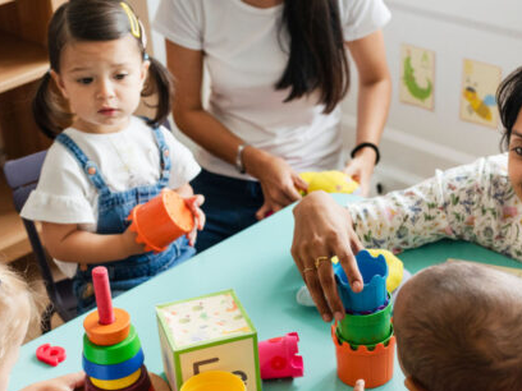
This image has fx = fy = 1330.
1. Estimate how far from the lens the numbered toy block located at <209, 340> is. I need it in feet. Roughly is fine.
5 feet
2. Which of the two, the spot at pixel <433, 229> or the spot at pixel <502, 7>, is further from the camera?
the spot at pixel <502, 7>
3. The spot at pixel <96, 132> is how far from the camera? I need it in feet. Roughly is fine.
7 feet
4. How far from the camera would you say the spot at pixel <458, 138> is? I need it in feet. Roughly is fine.
10 feet
